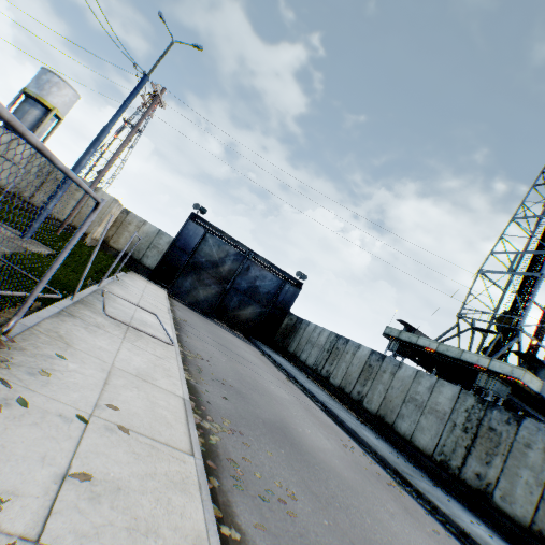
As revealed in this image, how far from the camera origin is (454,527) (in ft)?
28.3

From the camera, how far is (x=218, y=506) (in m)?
4.15

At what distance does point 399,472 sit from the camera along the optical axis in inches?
422

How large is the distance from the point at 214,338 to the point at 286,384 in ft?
13.8

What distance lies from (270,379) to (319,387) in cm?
723

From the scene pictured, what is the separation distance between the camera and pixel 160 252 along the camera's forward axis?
2618cm

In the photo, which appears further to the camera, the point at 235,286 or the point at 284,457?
the point at 235,286

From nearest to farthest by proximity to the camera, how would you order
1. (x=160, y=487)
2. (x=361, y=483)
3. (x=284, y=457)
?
(x=160, y=487) < (x=284, y=457) < (x=361, y=483)

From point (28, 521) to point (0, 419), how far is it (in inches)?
45.4

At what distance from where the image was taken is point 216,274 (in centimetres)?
2767

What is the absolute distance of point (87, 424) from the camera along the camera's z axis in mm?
3731

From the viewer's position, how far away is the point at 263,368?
17107 millimetres

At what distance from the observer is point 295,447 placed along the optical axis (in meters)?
7.86

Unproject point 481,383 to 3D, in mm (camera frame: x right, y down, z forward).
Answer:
(13691, 7238, 22355)

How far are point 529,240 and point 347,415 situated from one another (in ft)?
94.6

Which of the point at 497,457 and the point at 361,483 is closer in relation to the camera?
the point at 361,483

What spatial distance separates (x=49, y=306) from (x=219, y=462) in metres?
4.53

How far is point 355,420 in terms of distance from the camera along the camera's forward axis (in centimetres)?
1578

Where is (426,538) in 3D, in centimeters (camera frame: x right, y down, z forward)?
(309, 530, 702)

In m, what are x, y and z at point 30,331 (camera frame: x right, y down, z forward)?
(-3.60, 0.88, 5.35)

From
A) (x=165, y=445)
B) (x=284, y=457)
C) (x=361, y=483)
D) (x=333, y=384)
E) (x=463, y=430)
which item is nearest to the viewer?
(x=165, y=445)

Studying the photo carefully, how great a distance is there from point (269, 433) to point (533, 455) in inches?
345

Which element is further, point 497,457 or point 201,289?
point 201,289
